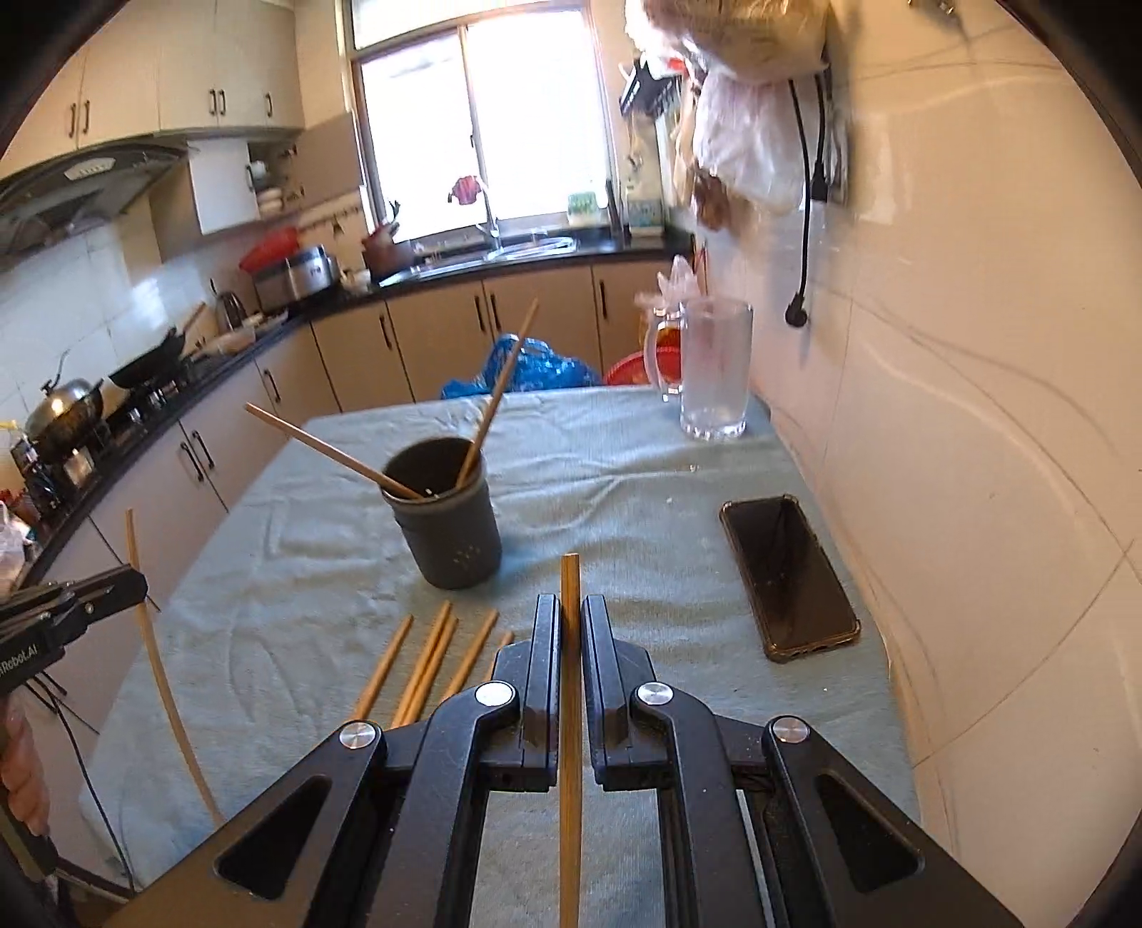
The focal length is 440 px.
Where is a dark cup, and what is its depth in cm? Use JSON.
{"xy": [450, 530], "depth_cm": 30.8}
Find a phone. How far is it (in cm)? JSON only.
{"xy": [803, 610], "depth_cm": 28.1}
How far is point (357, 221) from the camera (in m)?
1.610
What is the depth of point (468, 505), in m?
0.305
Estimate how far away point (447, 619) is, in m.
0.324
